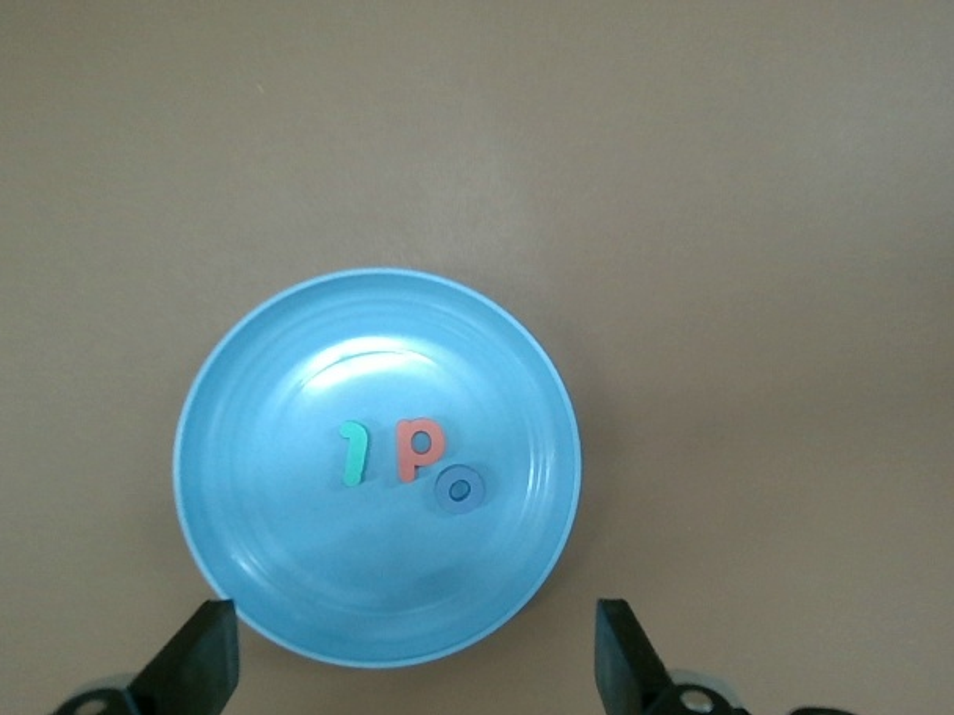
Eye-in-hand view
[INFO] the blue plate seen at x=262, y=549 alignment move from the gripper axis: 8.8 centimeters left and 3.5 centimeters down
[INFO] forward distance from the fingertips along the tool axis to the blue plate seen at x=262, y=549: 14.0 centimeters
